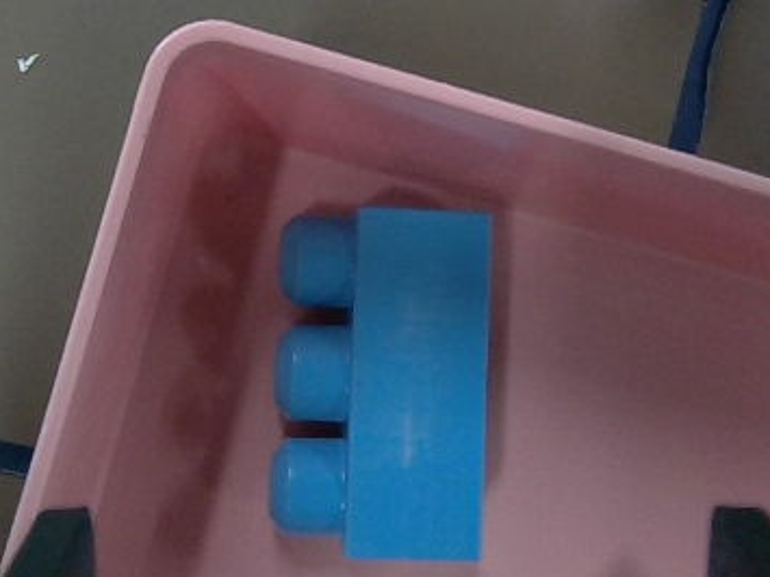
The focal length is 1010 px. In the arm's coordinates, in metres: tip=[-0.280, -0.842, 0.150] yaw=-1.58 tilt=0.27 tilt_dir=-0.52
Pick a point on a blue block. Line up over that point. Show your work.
Blue block: pixel (400, 374)
Spot straight below the gripper: (324, 419)
Error right in the image ≈ 0.020 m
Error up in the image ≈ 0.012 m
Image right, in the arm's axes = (cos(yaw), sin(yaw)) = (cos(-1.58), sin(-1.58)) = (-0.009, -1.000)
Image up, in the arm's axes = (-sin(yaw), cos(yaw)) = (1.000, -0.009)
Move = error right × image right + error up × image up = 0.020 × (-0.009, -1.000) + 0.012 × (1.000, -0.009) = (0.012, -0.020) m
New position = tip + move = (-0.280, -0.842) + (0.012, -0.020) = (-0.268, -0.862) m
Length of the move = √(0.012² + (-0.020)²) = 0.023 m
Already lined up (within 0.02 m)? 0.023 ≥ 0.02, so no
